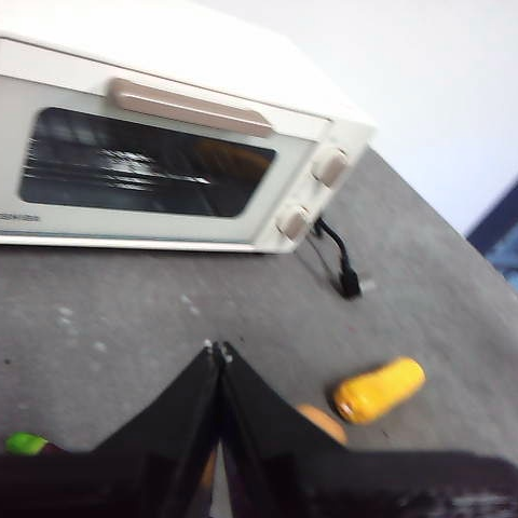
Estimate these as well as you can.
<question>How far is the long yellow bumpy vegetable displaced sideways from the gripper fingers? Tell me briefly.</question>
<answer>Approximately 13.4 cm right.</answer>
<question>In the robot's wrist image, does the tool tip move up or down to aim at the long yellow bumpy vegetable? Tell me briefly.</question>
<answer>I'd say down.</answer>
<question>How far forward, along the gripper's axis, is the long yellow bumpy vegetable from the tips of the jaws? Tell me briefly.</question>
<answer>Something like 27.4 cm.</answer>
